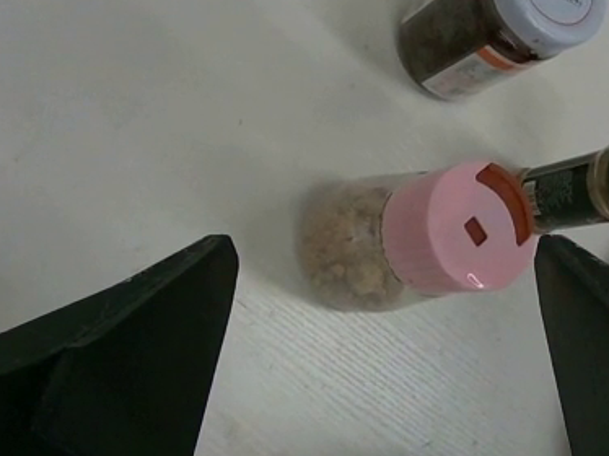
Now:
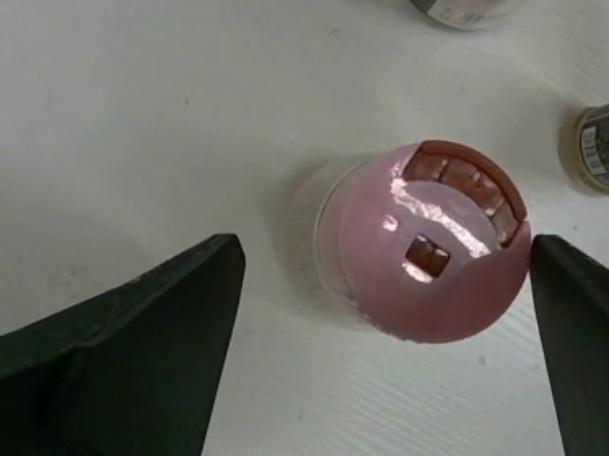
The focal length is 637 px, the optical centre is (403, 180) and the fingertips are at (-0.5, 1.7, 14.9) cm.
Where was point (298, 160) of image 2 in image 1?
[316, 181]
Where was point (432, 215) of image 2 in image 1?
[482, 208]
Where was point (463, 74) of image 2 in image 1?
[440, 131]
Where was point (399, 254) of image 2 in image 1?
[462, 224]
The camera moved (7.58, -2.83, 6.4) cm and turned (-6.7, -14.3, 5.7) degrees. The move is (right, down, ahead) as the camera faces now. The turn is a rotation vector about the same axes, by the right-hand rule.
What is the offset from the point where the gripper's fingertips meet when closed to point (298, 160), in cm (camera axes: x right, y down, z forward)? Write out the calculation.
In image 1: (316, 181)
Lens distortion: small
With the camera's turn undone = (316, 181) rotated by (6.7, 14.3, -5.7) degrees = (472, 107)
Parallax in x = 472 - 298 = 174 px
Pixels from centre = 472 - 403 = 69 px
Depth = (focal length * move right - pixels from centre * move ahead) / parallax = (637 * 7.58 - 69 * 6.4) / 174 = (4828.46 - 441.6) / 174 = 4386.86 / 174 = 25.2 cm
Right of the camera = (x - centre x) * depth / focal length = (298 - 403) * 25.2 / 637 = -4.2 cm
Down from the camera = (y - centre y) * depth / focal length = (160 - 180) * 25.2 / 637 = -0.8 cm
Offset = (right, down, depth) - fingertips = (-4.2, -0.8, 25.2) - (-0.5, 1.7, 14.9) = (-3.7, -2.5, 10.3) cm
Would the fingertips close on that exact spot? no
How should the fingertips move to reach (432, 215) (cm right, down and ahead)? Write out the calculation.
In image 1: (482, 208)
Lens distortion: small
With the camera's turn undone = (482, 208) rotated by (6.7, 14.3, -5.7) degrees = (651, 116)
Parallax in x = 651 - 432 = 219 px
Pixels from centre = 651 - 403 = 248 px
Depth = (focal length * move right - pixels from centre * move ahead) / parallax = (637 * 7.58 - 248 * 6.4) / 219 = (4828.46 - 1587.2) / 219 = 3241.26 / 219 = 14.8 cm
Right of the camera = (x - centre x) * depth / focal length = (432 - 403) * 14.8 / 637 = 0.7 cm
Down from the camera = (y - centre y) * depth / focal length = (215 - 180) * 14.8 / 637 = 0.8 cm
Offset = (right, down, depth) - fingertips = (0.7, 0.8, 14.8) - (-0.5, 1.7, 14.9) = (1.2, -0.9, -0.1) cm
Would the fingertips close on that exact spot? maybe
